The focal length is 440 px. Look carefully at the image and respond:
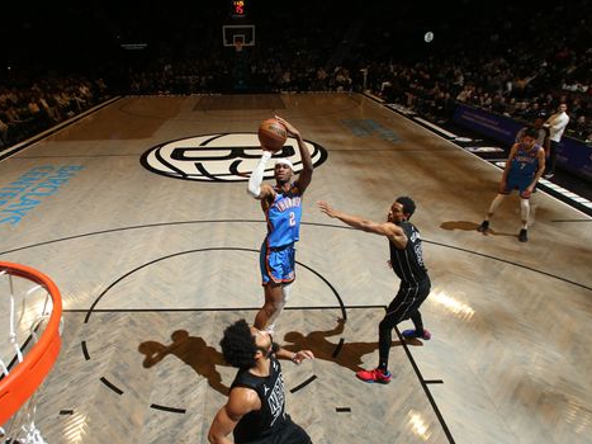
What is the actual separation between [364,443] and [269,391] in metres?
1.74

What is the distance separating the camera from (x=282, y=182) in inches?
172

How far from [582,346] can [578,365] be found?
40cm

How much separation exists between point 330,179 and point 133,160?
18.0ft

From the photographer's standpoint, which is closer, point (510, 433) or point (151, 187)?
point (510, 433)

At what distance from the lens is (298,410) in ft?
13.6

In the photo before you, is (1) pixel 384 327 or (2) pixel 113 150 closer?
(1) pixel 384 327

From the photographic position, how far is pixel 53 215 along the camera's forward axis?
8.42 m

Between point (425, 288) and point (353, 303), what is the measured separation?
1.60 m

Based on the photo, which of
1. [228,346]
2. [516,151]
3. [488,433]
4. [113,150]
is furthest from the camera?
[113,150]

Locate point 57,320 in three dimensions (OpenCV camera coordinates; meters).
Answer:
(-1.20, 0.49, 2.09)

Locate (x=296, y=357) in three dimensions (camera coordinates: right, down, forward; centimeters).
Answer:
(-1, 105, 339)

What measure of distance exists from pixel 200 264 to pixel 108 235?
2.09 meters

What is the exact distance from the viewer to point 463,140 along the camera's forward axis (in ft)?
48.2

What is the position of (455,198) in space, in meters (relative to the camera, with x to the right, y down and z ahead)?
(3.32, -0.46, 9.86)

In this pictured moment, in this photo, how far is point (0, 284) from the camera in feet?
20.1

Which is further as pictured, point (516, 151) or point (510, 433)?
point (516, 151)

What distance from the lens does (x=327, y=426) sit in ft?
13.0

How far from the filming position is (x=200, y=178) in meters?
10.6

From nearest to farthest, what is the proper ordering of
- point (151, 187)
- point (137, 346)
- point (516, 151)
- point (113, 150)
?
point (137, 346) < point (516, 151) < point (151, 187) < point (113, 150)

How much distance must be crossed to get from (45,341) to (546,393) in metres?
4.74

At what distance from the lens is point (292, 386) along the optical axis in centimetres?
443

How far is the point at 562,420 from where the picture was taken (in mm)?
4347
